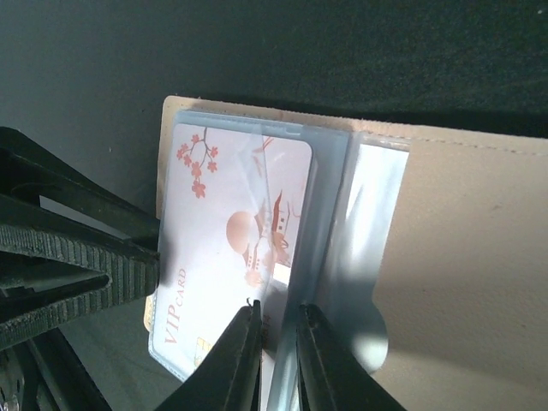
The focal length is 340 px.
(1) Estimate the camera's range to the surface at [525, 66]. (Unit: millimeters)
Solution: ~67 mm
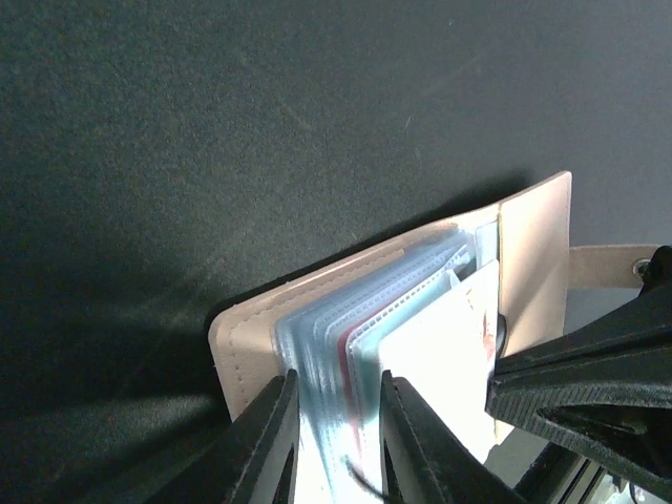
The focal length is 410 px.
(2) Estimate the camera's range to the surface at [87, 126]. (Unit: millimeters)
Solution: ~66 mm
